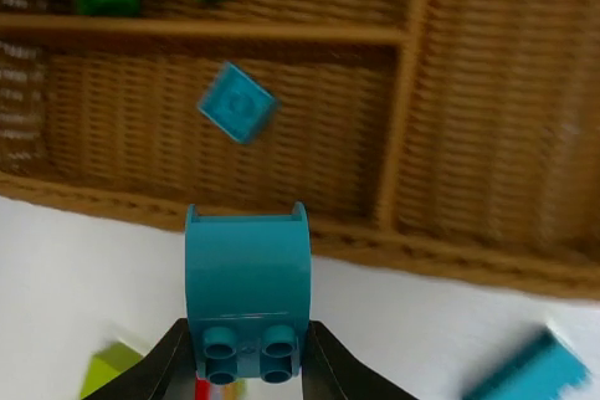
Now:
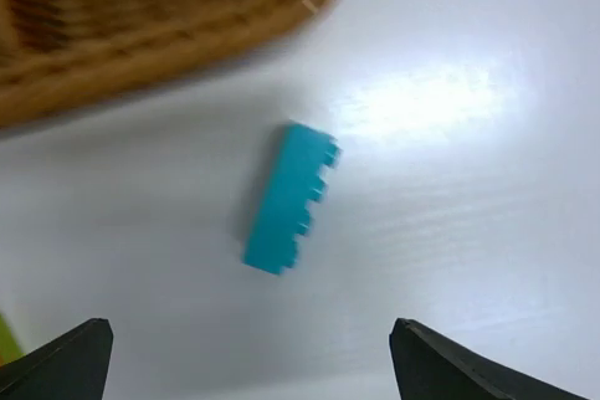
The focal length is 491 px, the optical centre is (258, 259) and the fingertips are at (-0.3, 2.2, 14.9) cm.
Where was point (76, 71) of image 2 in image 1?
[422, 256]
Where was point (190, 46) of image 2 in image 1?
[518, 281]
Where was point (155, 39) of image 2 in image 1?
[494, 264]
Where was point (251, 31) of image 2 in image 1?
[574, 292]
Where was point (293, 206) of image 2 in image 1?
out of view
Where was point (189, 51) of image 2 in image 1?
[515, 283]
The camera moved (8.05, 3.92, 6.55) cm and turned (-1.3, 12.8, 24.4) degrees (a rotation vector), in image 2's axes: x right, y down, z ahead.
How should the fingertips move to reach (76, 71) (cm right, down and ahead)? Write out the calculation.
Match in image 1: (422, 256)
Lens distortion: small
Corrected for the turn = (422, 256) rotated by (1.3, -12.8, -24.4) degrees = (293, 203)
Shift in x = 293 - 76 = 217 px
Pixels from centre = 293 - 258 = 35 px
Depth = (focal length * move right - pixels from centre * move ahead) / shift = (491 * 8.05 - 35 * 6.55) / 217 = (3952.55 - 229.25) / 217 = 3723.3 / 217 = 17.2 cm
Right of the camera = (x - centre x) * depth / focal length = (76 - 258) * 17.2 / 491 = -6.4 cm
Down from the camera = (y - centre y) * depth / focal length = (71 - 259) * 17.2 / 491 = -6.6 cm
From the fingertips = (right, down, depth) - fingertips = (-6.4, -6.6, 17.2) - (-0.3, 2.2, 14.9) = (-6.1, -8.8, 2.3) cm
Is that point where the fingertips would close? no
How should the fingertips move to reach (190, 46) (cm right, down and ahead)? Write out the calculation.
Match in image 1: (518, 281)
Lens distortion: small
Corrected for the turn = (518, 281) rotated by (1.3, -12.8, -24.4) degrees = (379, 190)
Shift in x = 379 - 190 = 189 px
Pixels from centre = 379 - 258 = 121 px
Depth = (focal length * move right - pixels from centre * move ahead) / shift = (491 * 8.05 - 121 * 6.55) / 189 = (3952.55 - 792.55) / 189 = 3160 / 189 = 16.7 cm
Right of the camera = (x - centre x) * depth / focal length = (190 - 258) * 16.7 / 491 = -2.3 cm
Down from the camera = (y - centre y) * depth / focal length = (46 - 259) * 16.7 / 491 = -7.2 cm
From the fingertips = (right, down, depth) - fingertips = (-2.3, -7.2, 16.7) - (-0.3, 2.2, 14.9) = (-2.0, -9.4, 1.8) cm
Is that point where the fingertips would close? no
